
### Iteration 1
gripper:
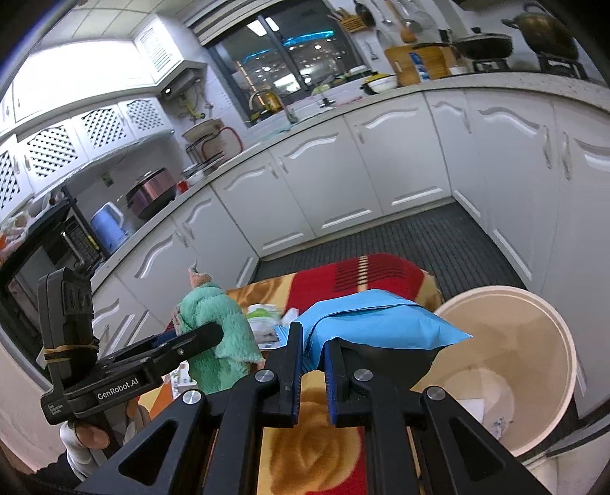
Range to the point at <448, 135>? 85.7 centimetres
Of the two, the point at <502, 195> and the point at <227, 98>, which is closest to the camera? the point at <502, 195>
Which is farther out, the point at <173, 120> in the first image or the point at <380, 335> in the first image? the point at <173, 120> in the first image

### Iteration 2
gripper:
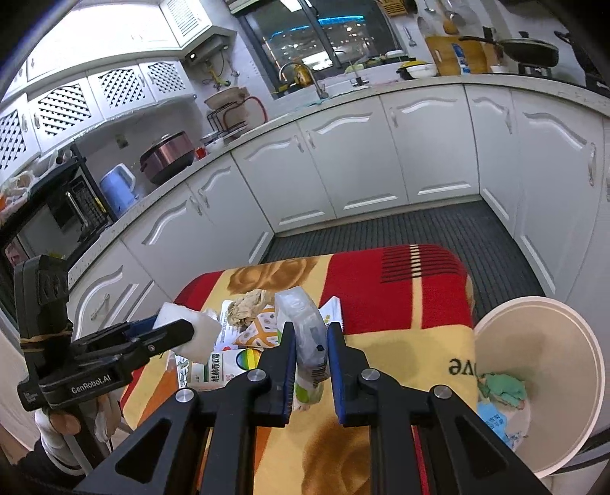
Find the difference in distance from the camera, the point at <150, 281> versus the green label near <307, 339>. 62.8 centimetres
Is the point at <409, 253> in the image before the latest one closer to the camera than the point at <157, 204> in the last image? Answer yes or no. no
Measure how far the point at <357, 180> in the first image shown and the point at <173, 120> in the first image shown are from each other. 159.2 centimetres
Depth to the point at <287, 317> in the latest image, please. 12.6 centimetres
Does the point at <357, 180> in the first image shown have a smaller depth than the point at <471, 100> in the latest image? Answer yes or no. no
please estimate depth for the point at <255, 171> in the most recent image 133.2 centimetres
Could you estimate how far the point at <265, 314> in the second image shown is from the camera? 29.3 centimetres
